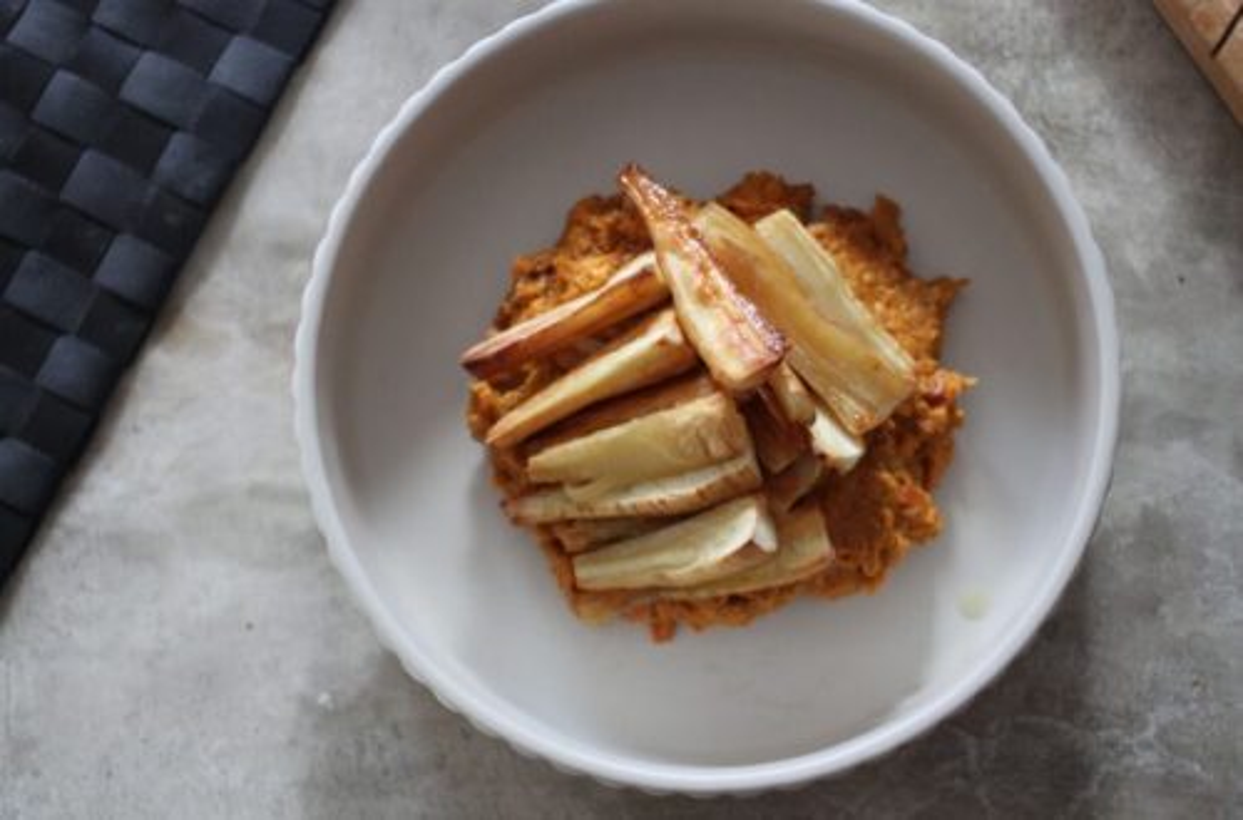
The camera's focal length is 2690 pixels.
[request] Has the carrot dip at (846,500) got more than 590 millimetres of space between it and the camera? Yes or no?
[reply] yes
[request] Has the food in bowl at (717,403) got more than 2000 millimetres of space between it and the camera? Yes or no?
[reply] no
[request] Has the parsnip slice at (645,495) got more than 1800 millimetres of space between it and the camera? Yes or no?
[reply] no
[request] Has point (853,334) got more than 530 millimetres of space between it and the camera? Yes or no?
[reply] yes
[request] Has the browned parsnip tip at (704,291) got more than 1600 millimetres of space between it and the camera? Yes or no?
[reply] no
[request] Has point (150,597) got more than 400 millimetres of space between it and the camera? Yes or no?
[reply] yes
